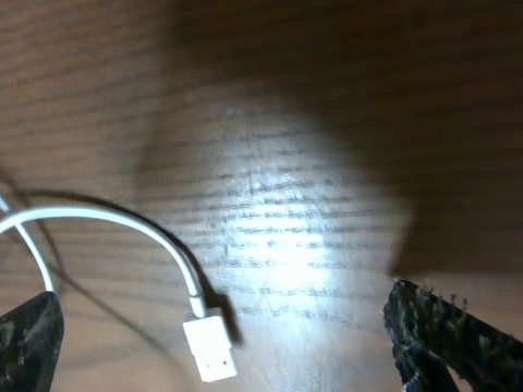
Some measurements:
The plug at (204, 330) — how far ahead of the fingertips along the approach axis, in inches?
Around 0.9in
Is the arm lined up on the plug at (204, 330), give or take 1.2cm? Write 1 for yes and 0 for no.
0
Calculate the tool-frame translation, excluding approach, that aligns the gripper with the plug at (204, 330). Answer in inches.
Left: 0.1in / down: 1.1in
